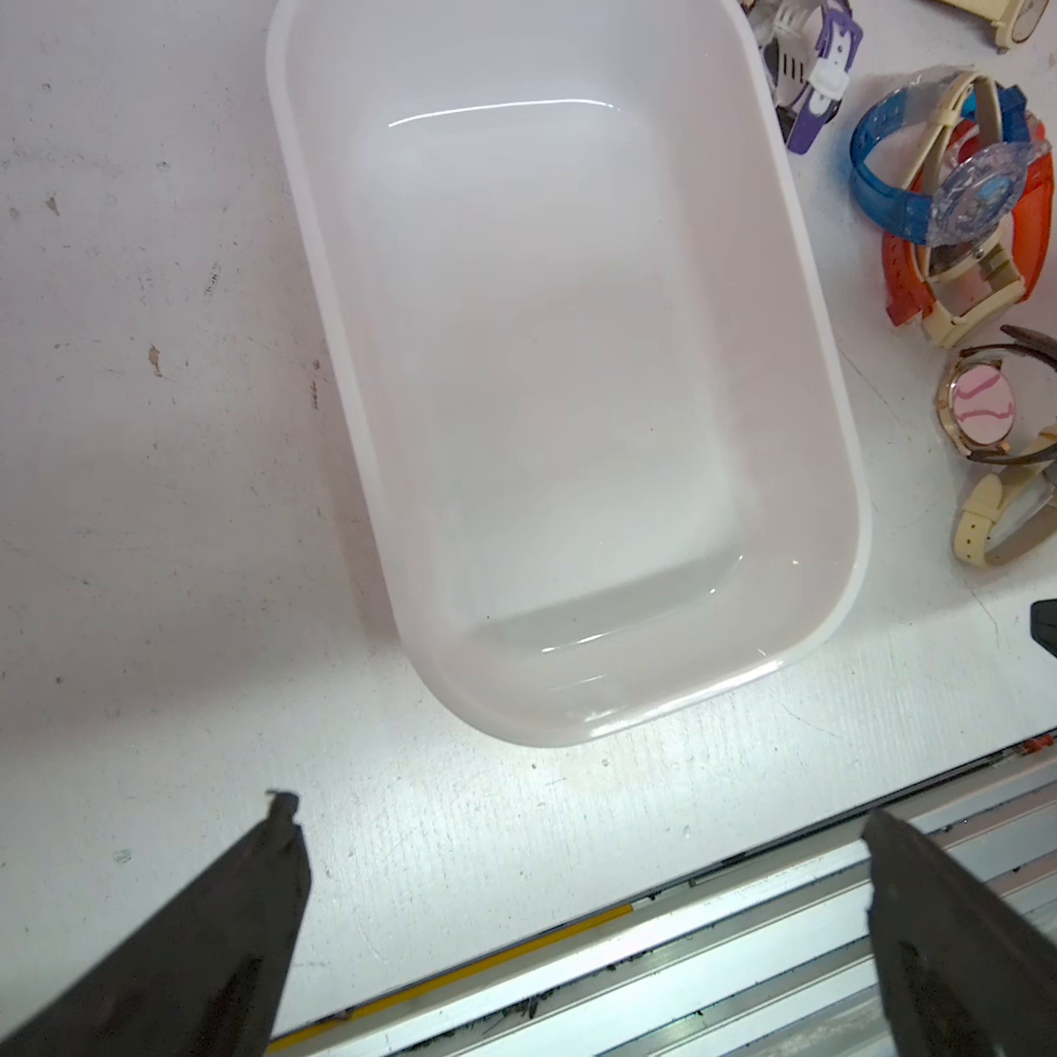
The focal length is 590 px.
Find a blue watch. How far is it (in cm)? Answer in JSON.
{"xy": [947, 214], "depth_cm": 25.3}
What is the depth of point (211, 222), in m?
0.226
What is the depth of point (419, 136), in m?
0.242
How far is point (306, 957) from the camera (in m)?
0.217
